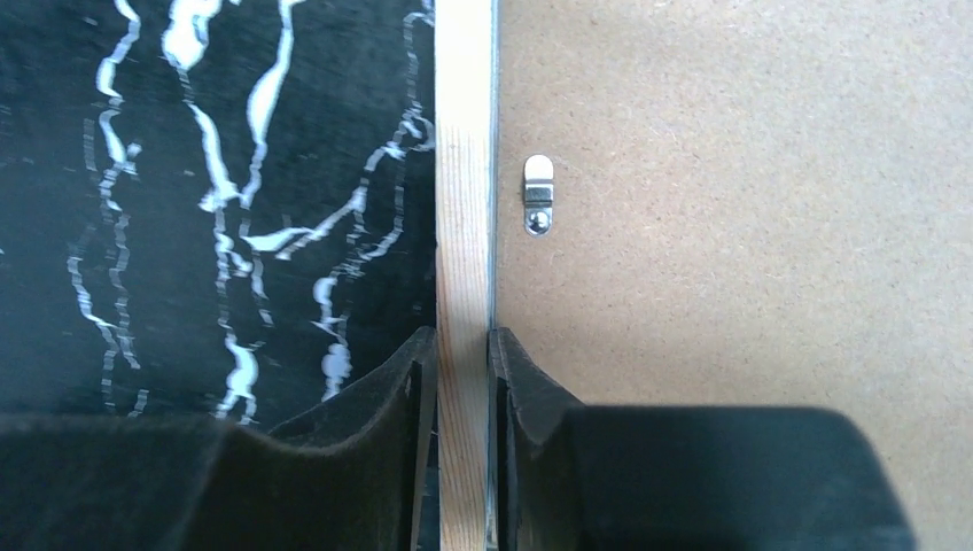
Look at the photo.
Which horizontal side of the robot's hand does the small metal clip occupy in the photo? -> right
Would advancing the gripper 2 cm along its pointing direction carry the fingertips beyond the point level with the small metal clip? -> nope
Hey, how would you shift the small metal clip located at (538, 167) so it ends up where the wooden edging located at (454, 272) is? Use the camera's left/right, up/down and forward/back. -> left 2.4 cm, down 3.0 cm, forward 0.4 cm
